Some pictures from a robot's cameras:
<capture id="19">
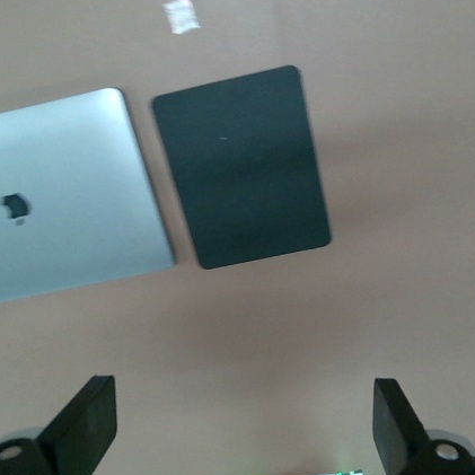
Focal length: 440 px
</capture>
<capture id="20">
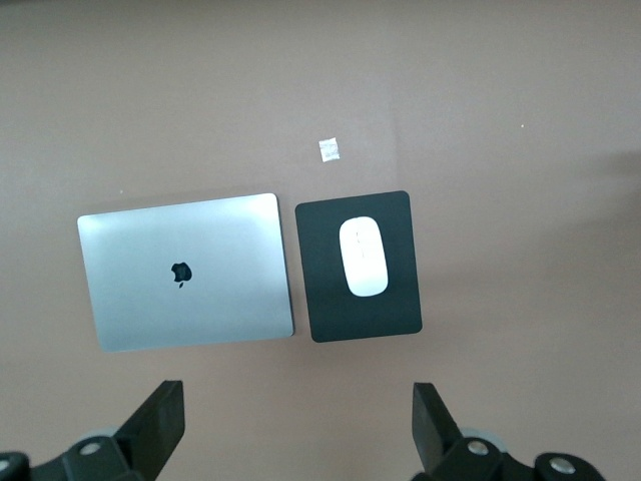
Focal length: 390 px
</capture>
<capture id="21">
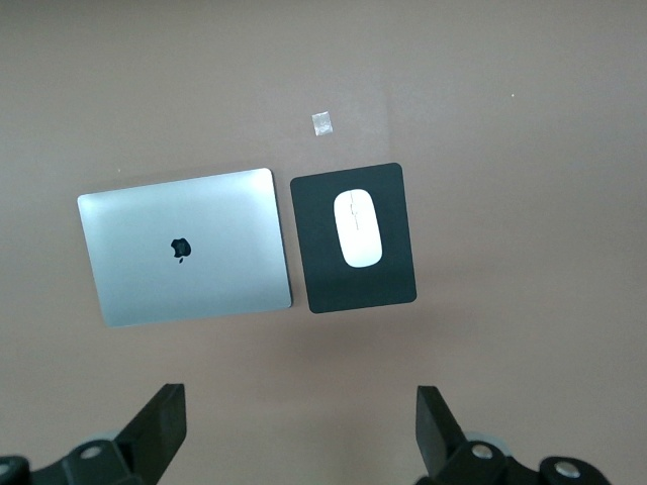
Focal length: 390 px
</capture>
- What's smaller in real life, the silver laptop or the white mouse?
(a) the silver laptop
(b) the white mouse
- b
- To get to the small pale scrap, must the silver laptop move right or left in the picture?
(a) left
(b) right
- b
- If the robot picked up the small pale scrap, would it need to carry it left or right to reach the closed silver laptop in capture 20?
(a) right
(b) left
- b
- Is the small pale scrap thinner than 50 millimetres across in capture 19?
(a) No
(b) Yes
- b
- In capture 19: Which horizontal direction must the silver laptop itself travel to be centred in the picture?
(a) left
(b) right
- b
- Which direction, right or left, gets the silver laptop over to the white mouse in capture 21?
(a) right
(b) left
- a
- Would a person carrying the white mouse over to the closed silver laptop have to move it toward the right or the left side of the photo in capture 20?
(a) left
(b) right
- a
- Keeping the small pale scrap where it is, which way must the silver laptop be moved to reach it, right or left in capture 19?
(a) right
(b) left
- a
